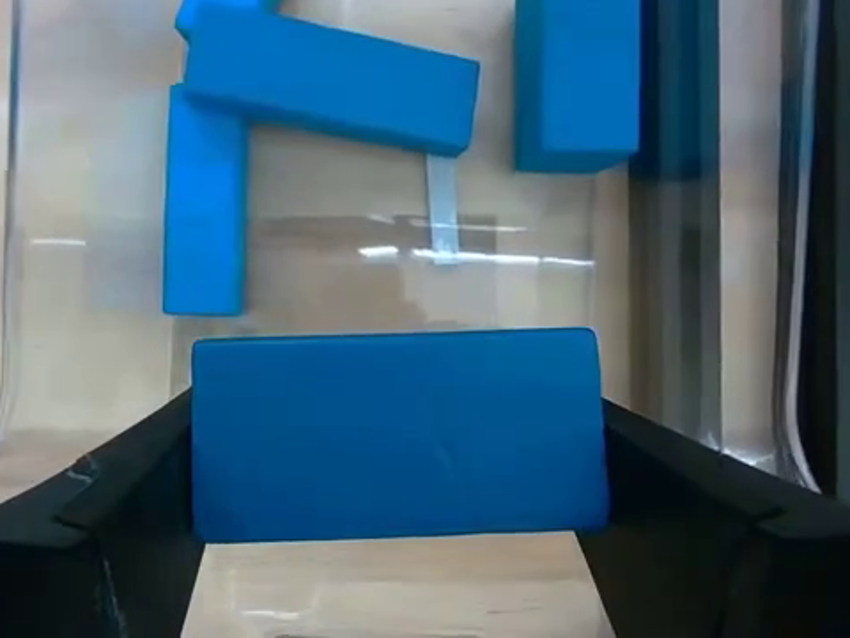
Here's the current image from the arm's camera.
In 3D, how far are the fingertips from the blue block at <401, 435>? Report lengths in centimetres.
2.7 centimetres
